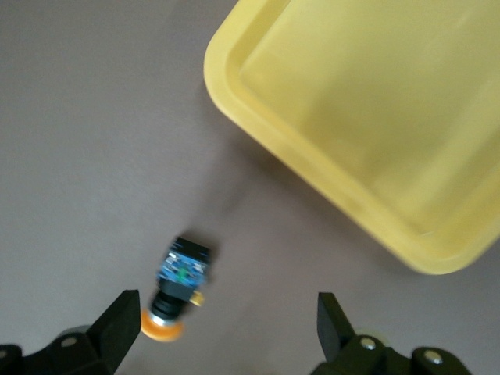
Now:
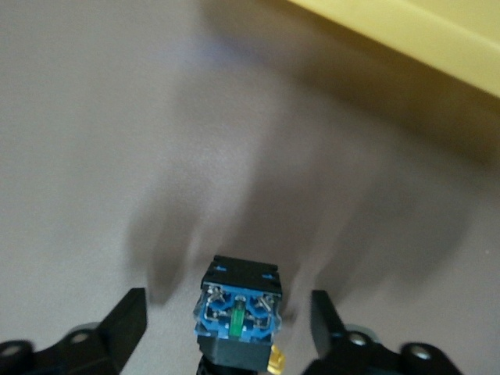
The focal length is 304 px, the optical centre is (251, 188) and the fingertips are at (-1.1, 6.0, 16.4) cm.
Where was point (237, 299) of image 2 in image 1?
[185, 263]
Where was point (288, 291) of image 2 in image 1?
[214, 265]
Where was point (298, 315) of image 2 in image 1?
[217, 280]
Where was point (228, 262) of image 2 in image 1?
[184, 242]
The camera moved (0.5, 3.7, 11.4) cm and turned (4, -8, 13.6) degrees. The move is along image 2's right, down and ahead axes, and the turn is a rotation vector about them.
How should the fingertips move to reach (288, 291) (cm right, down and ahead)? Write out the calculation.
In image 1: (214, 265)
Lens distortion: small
With the camera's turn undone = (214, 265) rotated by (-4, 8, -13.6) degrees = (278, 289)
Shift in x = 278 - 288 = -10 px
Pixels from centre = 278 - 251 = 27 px
Depth = (focal length * move right - pixels from centre * move ahead) / shift = (304 * 0.5 - 27 * 11.4) / (-10) = (152 - 307.8) / (-10) = -155.8 / (-10) = 15.6 cm
Right of the camera = (x - centre x) * depth / focal length = (288 - 251) * 15.6 / 304 = 1.9 cm
Down from the camera = (y - centre y) * depth / focal length = (291 - 188) * 15.6 / 304 = 5.3 cm
Offset = (right, down, depth) - fingertips = (1.9, 5.3, 15.6) - (-1.1, 6.0, 16.4) = (3.0, -0.7, -0.8) cm
Would the fingertips close on that exact spot? maybe
